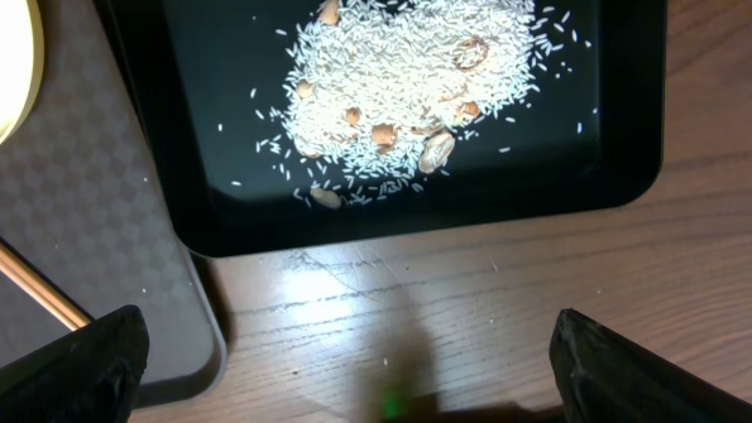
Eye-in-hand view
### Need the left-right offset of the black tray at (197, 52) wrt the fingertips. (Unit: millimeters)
left by 90

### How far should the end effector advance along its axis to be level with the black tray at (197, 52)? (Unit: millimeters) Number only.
190

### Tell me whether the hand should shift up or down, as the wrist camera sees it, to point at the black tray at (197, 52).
up

